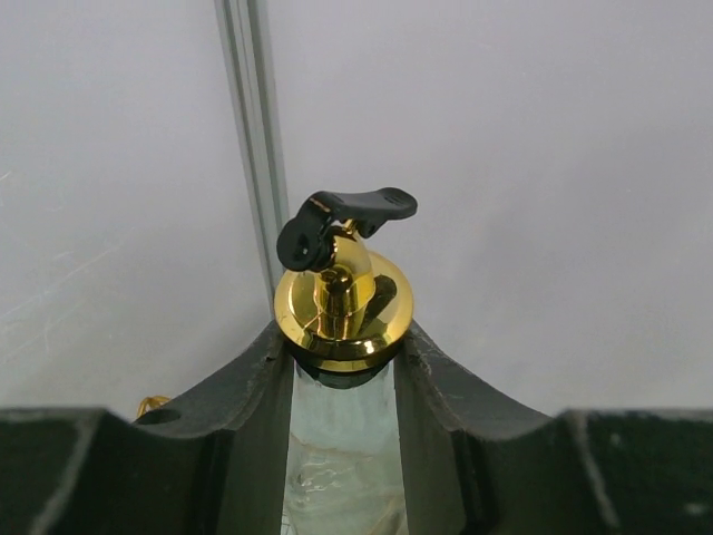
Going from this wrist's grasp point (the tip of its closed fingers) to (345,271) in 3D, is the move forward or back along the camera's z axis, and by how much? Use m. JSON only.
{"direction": "back", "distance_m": 0.038}

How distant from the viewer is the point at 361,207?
4.04 inches

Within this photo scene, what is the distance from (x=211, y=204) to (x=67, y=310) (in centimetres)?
16.5

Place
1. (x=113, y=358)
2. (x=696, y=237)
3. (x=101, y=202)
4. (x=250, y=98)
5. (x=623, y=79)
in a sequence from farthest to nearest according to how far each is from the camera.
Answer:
(x=113, y=358), (x=250, y=98), (x=101, y=202), (x=696, y=237), (x=623, y=79)

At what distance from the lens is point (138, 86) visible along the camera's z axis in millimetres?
373

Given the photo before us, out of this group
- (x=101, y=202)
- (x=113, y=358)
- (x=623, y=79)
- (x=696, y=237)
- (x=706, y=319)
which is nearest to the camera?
(x=623, y=79)

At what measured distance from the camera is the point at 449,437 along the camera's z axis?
7.1 centimetres

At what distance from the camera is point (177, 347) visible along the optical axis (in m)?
0.559

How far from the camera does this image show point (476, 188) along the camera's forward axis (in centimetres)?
37.4

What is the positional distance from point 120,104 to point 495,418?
0.389 m

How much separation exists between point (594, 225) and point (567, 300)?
7.5 centimetres

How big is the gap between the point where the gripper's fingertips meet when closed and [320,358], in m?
0.031

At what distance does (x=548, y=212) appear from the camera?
0.346 metres

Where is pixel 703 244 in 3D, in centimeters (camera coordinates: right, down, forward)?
(21.2, -1.4, 29.2)

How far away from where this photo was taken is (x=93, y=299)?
433 mm

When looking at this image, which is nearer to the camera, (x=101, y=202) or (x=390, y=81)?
(x=390, y=81)

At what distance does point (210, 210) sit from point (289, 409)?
0.412 meters

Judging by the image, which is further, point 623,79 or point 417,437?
point 623,79

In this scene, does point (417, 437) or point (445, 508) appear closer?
point (445, 508)

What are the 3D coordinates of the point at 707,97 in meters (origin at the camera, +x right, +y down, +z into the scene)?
(0.183, -0.088, 0.249)

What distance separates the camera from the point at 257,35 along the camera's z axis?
41.1 centimetres

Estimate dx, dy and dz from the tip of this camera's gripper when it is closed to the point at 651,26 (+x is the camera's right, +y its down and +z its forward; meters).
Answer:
(0.155, -0.144, 0.097)

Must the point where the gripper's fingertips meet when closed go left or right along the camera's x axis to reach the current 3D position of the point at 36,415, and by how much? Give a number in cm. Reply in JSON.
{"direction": "left", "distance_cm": 2.0}

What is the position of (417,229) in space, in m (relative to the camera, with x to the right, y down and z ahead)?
(0.056, -0.035, 0.442)

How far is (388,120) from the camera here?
1.277 ft

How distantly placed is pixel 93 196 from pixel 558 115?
0.355 m

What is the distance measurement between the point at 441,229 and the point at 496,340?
0.127 meters
